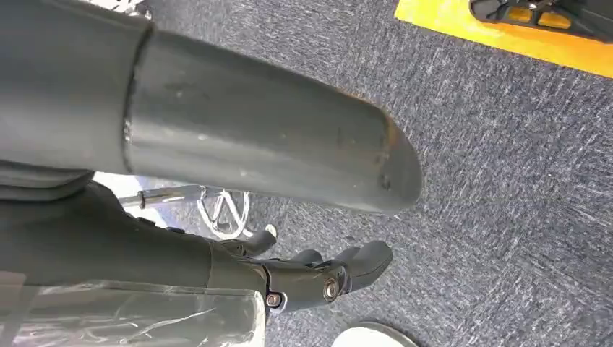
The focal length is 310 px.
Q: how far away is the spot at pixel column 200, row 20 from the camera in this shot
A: Roughly 108.1 centimeters
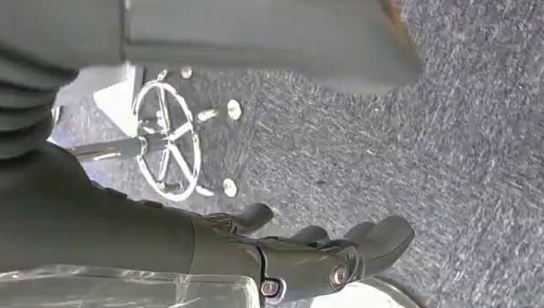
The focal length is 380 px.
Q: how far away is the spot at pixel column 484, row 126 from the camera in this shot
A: Roughly 55.7 centimeters
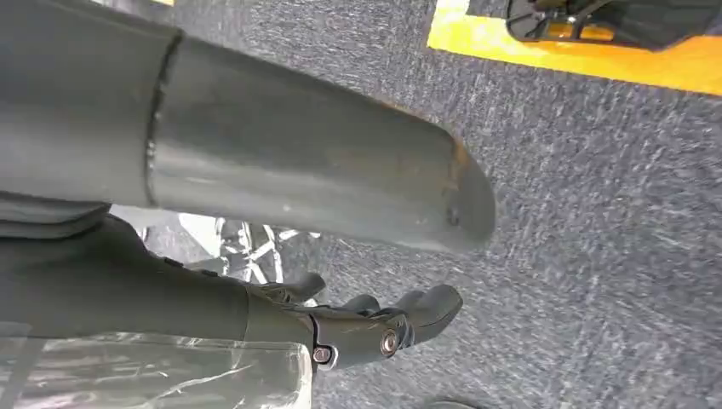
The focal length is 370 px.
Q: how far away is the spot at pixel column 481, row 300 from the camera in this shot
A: Roughly 65.6 centimeters
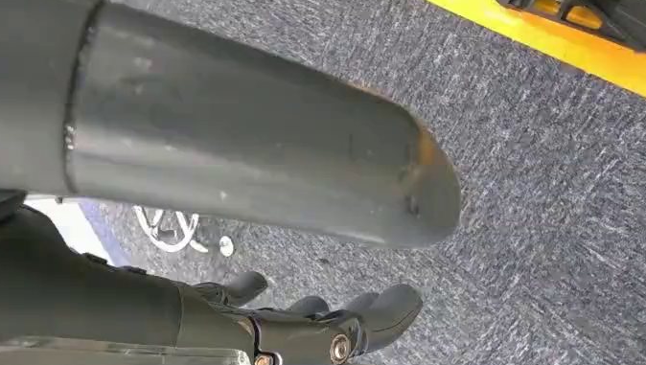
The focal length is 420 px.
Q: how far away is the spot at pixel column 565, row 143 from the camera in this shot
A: Roughly 53.6 centimeters
